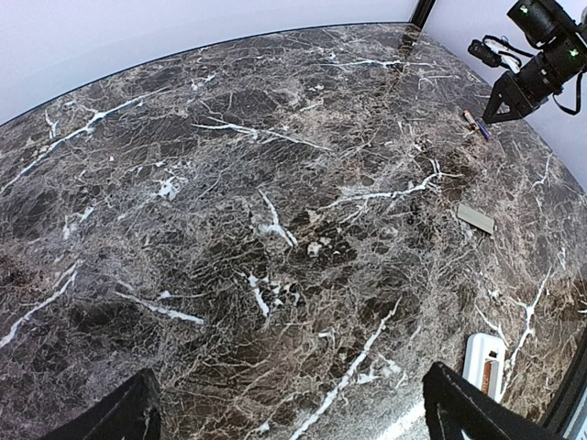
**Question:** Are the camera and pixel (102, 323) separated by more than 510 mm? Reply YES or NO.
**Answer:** NO

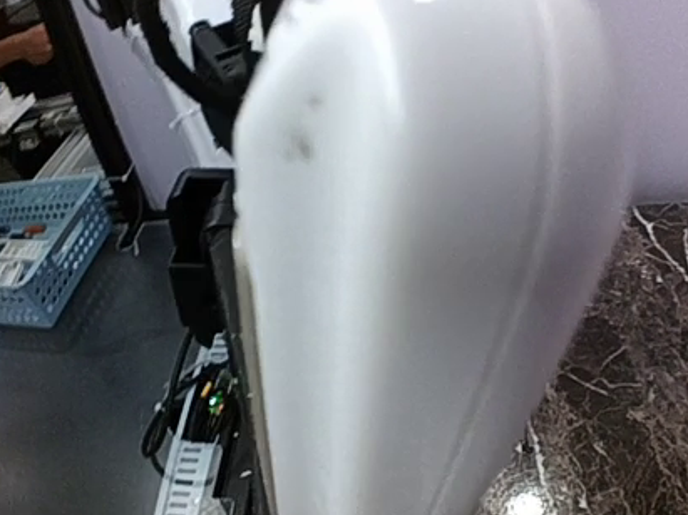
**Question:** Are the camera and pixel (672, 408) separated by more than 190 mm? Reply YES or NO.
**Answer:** YES

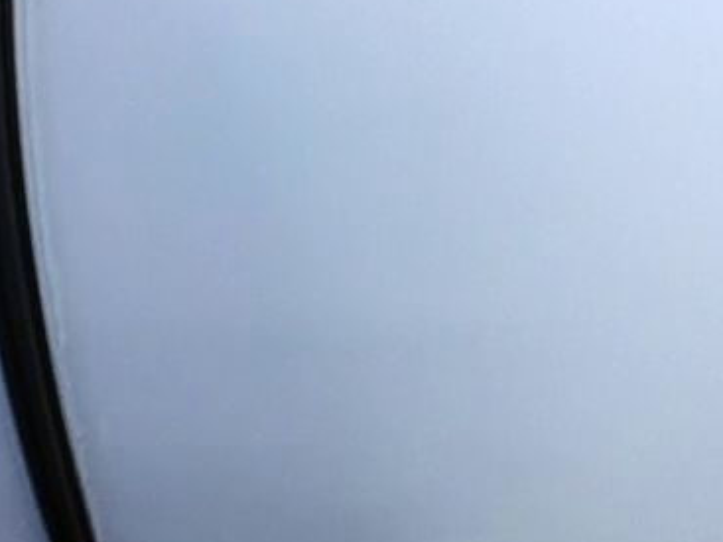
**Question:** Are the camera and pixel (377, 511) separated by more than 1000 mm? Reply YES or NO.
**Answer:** NO

